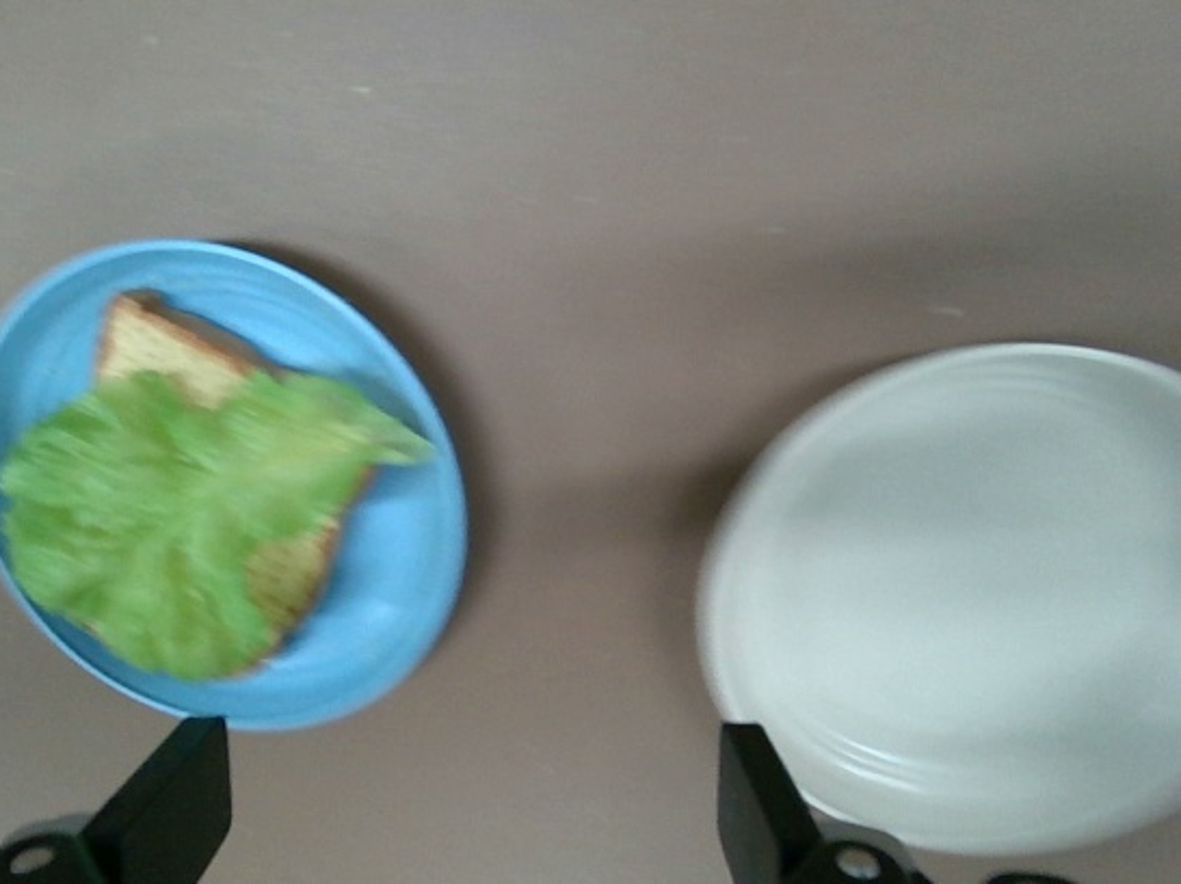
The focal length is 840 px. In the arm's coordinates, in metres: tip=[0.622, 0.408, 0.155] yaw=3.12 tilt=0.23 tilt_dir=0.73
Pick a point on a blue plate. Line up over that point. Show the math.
Blue plate: at (381, 617)
Spot straight below the gripper: (573, 486)
Error right in the picture ~ -0.077 m
Error up in the picture ~ -0.057 m
Picture right, in the arm's axes = (cos(yaw), sin(yaw)) = (cos(3.12), sin(3.12)) = (-1.000, 0.022)
Picture up, in the arm's axes = (-sin(yaw), cos(yaw)) = (-0.022, -1.000)
Move = error right * picture right + error up * picture up = -0.077 * (-1.000, 0.022) + (-0.057) * (-0.022, -1.000) = (0.078, 0.055) m
New position = tip + move = (0.622, 0.408) + (0.078, 0.055) = (0.700, 0.463) m
Distance to move = sqrt(0.078**2 + 0.055**2) = 0.095 m
Lined up before moving (within 0.02 m)? 0.095 >= 0.02, so no
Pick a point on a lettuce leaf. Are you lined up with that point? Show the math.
Lettuce leaf: at (146, 493)
Spot straight below the gripper: (573, 486)
Error right in the picture ~ -0.149 m
Error up in the picture ~ 0.004 m
Picture right, in the arm's axes = (cos(yaw), sin(yaw)) = (cos(3.12), sin(3.12)) = (-1.000, 0.022)
Picture up, in the arm's axes = (-sin(yaw), cos(yaw)) = (-0.022, -1.000)
Move = error right * picture right + error up * picture up = -0.149 * (-1.000, 0.022) + 0.004 * (-0.022, -1.000) = (0.149, -0.007) m
New position = tip + move = (0.622, 0.408) + (0.149, -0.007) = (0.771, 0.401) m
Distance to move = sqrt(0.149**2 + (-0.007)**2) = 0.149 m
Lined up (within 0.02 m)? 0.149 >= 0.02, so no
